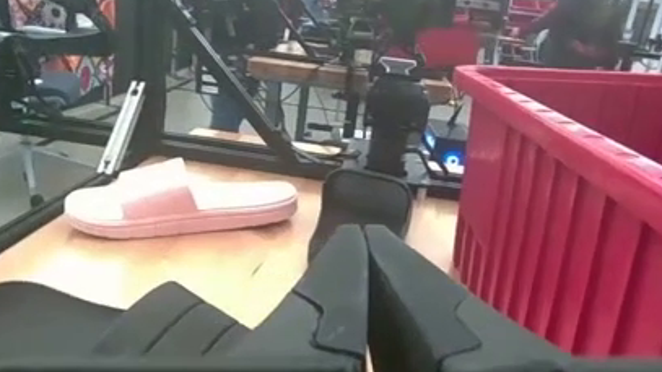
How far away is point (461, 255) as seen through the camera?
0.528m

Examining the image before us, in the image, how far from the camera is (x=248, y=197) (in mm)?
590

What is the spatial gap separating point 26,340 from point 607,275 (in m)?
0.328

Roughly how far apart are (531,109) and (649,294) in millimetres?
138

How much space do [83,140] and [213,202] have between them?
0.344 m

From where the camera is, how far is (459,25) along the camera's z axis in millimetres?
609

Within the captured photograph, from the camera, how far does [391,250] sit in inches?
3.74

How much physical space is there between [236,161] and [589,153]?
0.589 meters

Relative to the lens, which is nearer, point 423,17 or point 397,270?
point 397,270

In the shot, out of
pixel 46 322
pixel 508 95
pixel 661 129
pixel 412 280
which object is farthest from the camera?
pixel 661 129

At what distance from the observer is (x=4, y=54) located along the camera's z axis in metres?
0.741

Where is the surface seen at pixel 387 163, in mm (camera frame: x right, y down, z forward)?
(80, -33, 755)

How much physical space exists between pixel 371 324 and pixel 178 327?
0.229 meters

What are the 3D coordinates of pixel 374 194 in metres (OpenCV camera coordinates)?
(0.049, 0.009, 0.597)

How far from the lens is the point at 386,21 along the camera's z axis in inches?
23.91

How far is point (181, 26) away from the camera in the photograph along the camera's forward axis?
0.742m

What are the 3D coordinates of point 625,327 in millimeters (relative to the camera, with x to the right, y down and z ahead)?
(132, 63, 242)

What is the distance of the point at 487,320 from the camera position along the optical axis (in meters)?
0.070

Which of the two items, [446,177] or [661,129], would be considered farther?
[446,177]

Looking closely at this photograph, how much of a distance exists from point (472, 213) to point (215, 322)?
0.276 meters

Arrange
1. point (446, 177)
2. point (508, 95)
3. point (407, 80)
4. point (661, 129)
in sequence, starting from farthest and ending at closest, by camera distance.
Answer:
point (446, 177)
point (407, 80)
point (661, 129)
point (508, 95)

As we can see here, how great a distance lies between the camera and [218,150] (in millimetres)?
779

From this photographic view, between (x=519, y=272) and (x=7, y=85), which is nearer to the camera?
(x=519, y=272)
